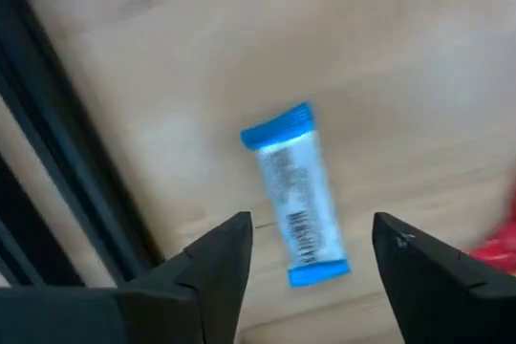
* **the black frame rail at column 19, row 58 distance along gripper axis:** 4.0 centimetres
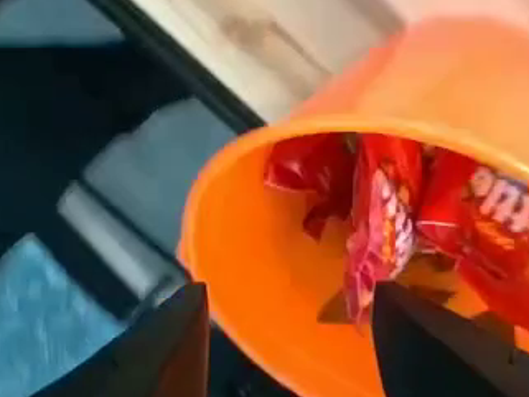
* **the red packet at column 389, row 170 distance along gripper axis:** 7.4 centimetres
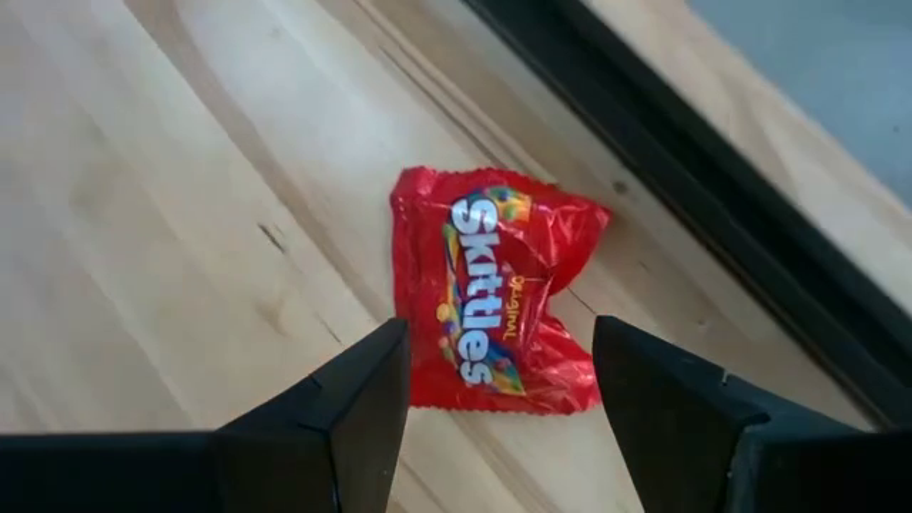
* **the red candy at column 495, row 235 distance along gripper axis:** 3.4 centimetres
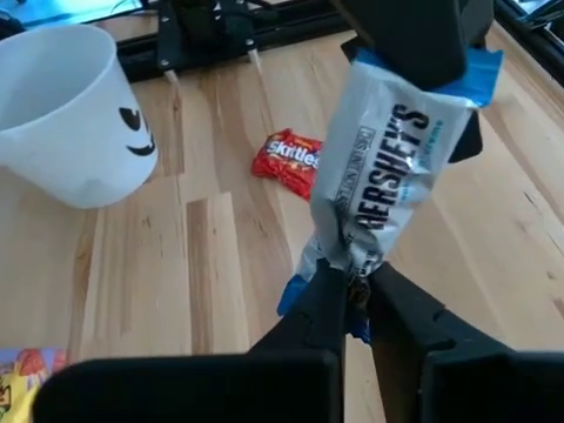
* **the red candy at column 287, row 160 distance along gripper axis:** 26.2 centimetres
